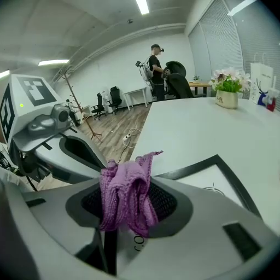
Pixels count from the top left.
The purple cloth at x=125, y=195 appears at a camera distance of 0.06 m.
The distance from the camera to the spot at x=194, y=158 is 0.15 m.
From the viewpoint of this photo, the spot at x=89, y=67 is 2.83 m away.
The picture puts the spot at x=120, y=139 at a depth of 1.76 m.
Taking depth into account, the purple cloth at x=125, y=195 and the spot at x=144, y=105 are 3.79 m apart.
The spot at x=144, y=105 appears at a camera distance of 3.51 m.
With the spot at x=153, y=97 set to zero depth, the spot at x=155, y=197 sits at -3.17 m.
